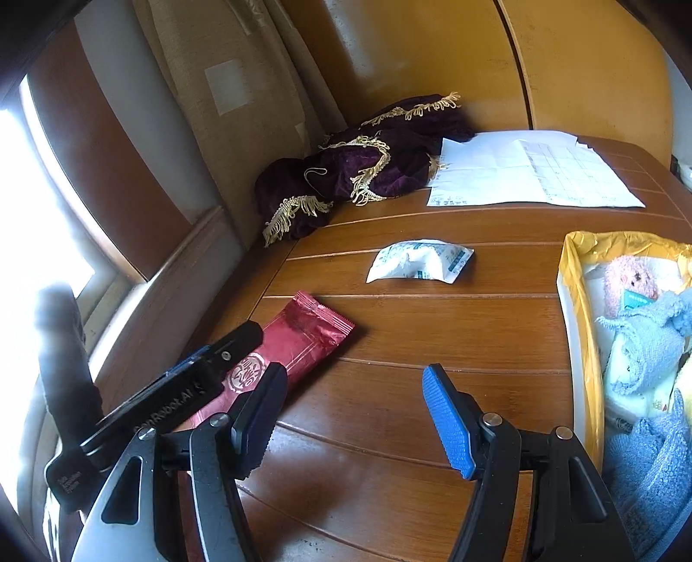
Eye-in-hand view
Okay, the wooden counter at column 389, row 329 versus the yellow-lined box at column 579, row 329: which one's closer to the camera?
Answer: the yellow-lined box
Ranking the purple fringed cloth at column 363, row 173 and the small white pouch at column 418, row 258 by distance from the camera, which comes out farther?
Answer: the purple fringed cloth
